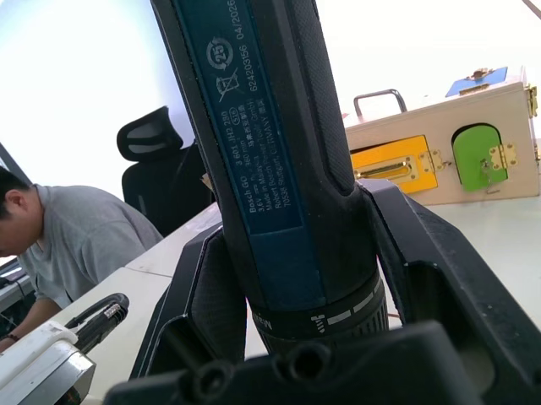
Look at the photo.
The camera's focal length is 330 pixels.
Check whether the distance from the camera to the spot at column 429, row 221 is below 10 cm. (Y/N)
Y
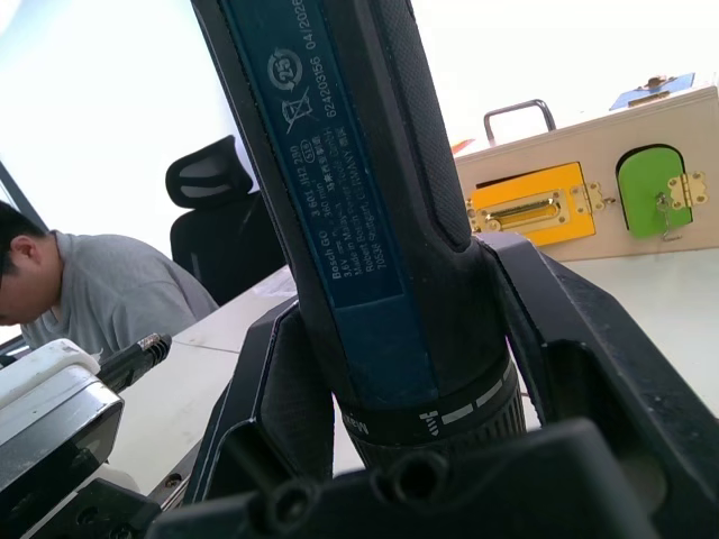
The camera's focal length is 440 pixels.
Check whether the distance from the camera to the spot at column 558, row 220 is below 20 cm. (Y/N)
N
